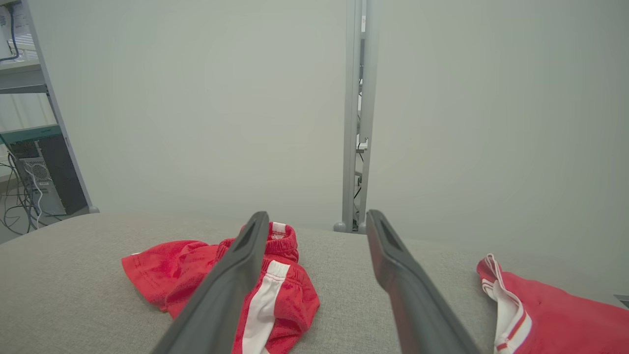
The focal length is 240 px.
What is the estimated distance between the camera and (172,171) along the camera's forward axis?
2.579ft

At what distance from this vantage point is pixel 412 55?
0.587 m

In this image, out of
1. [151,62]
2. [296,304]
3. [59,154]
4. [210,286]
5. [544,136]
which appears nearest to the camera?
[210,286]

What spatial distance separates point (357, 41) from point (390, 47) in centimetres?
8.3

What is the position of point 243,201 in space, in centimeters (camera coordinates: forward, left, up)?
(77.8, 22.4, -8.3)

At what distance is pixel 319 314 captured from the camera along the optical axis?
0.260 metres

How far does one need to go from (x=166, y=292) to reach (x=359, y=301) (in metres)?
0.214

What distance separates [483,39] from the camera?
53.9 centimetres

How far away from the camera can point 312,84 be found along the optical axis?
25.43 inches

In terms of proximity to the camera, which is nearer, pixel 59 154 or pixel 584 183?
pixel 584 183

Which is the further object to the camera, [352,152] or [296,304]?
[352,152]

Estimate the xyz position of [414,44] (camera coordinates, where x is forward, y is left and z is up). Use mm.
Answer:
(578, -242, 316)

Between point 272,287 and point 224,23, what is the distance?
0.679m

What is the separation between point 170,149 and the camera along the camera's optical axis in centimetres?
76.3

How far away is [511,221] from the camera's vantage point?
2.090 feet

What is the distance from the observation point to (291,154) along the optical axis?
2.331ft

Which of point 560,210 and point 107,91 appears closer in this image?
point 560,210

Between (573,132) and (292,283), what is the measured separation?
2.396 ft

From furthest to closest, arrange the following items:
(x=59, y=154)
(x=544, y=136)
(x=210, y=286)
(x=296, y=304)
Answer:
(x=59, y=154) → (x=544, y=136) → (x=296, y=304) → (x=210, y=286)

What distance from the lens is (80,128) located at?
784mm

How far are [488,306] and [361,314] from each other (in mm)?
149

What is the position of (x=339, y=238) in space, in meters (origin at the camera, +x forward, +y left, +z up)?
(0.431, -0.046, -0.111)

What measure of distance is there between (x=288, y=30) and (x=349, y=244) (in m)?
0.541
